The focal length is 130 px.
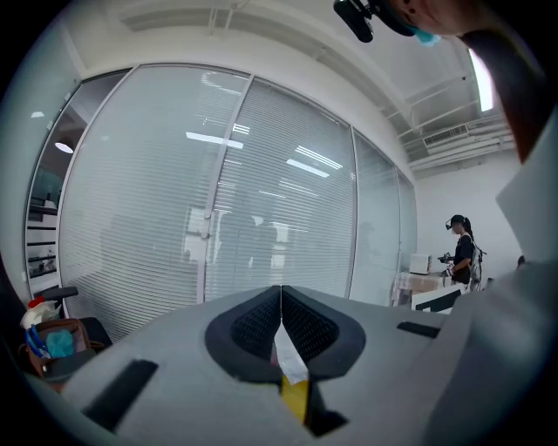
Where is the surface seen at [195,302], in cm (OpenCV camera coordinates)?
(-43.0, 41.7, 54.2)

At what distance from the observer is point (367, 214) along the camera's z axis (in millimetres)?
1091

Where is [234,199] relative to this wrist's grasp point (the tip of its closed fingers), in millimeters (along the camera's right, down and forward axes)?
(-241, -166, 548)

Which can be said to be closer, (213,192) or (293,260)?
(213,192)

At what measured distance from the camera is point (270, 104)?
0.78 meters

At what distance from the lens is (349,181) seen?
102.4 cm

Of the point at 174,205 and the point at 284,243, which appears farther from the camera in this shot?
the point at 284,243

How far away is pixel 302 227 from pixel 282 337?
73.0 cm

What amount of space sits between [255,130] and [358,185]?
96.1cm

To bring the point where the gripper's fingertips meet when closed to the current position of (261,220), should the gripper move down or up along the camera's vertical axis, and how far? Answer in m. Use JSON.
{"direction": "up", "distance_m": 0.057}

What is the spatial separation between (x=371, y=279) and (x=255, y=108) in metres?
1.78

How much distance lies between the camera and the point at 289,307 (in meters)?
0.09

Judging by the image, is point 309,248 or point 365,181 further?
point 365,181

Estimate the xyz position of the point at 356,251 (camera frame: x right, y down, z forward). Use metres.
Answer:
(0.636, 0.249, 0.993)

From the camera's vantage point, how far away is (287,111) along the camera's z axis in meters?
0.83

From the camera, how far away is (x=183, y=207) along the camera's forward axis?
55.2cm

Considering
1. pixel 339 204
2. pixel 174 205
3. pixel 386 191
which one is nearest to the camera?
pixel 174 205

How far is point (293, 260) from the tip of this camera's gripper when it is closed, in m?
0.69

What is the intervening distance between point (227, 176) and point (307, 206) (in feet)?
1.68

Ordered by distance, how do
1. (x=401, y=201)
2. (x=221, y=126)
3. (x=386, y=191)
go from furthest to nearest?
(x=401, y=201)
(x=386, y=191)
(x=221, y=126)

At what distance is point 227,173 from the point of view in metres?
0.65

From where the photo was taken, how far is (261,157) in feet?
2.40

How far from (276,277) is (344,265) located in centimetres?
57.7

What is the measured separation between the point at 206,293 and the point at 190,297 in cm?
8.7

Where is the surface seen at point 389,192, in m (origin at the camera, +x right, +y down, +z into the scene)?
(1.373, -0.371, 1.350)

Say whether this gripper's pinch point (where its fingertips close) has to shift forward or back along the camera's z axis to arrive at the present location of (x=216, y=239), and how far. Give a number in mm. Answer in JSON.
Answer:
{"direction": "forward", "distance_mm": 499}

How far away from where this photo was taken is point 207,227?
591 millimetres
